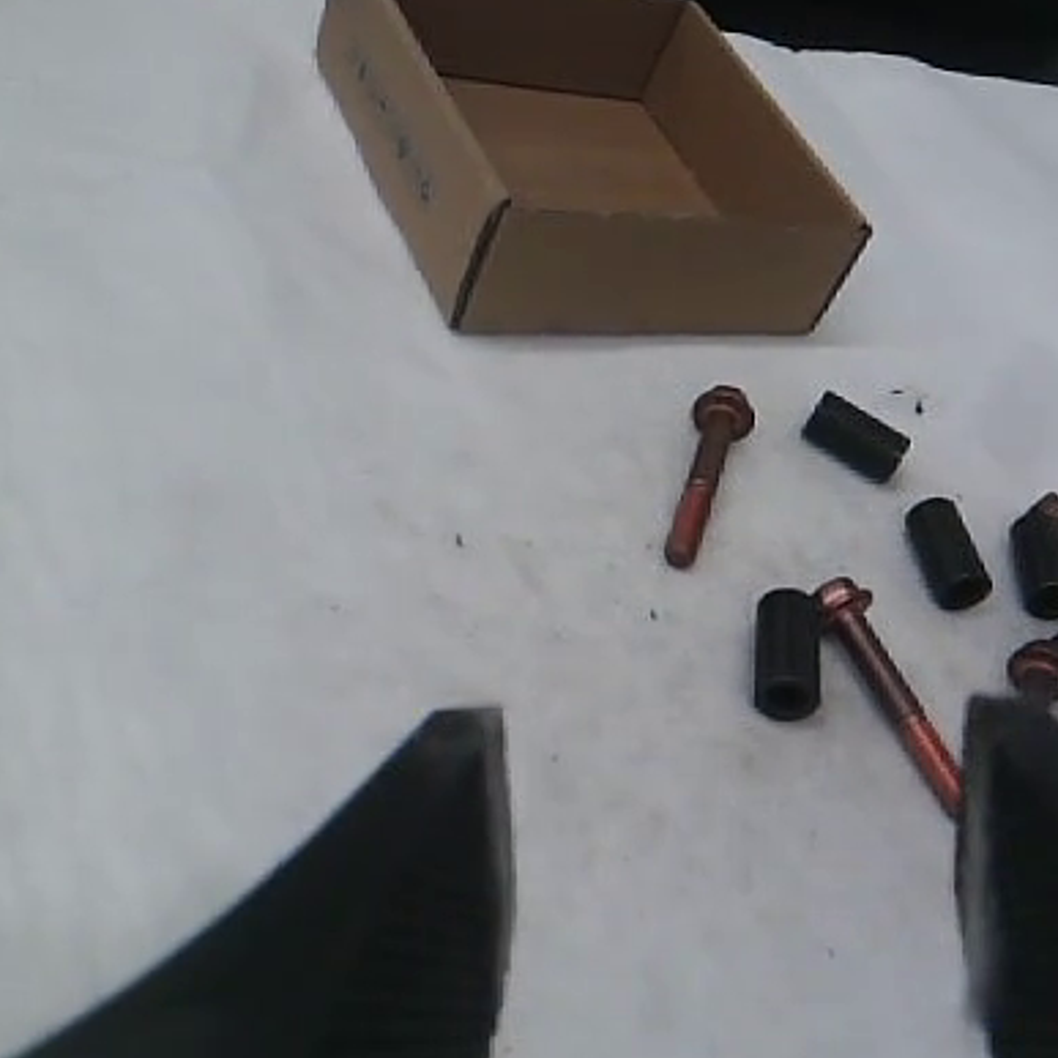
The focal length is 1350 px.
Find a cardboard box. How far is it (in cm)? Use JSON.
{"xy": [586, 138], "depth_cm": 53.2}
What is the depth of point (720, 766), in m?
0.33
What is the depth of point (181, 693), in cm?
28.6
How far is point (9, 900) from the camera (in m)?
0.24
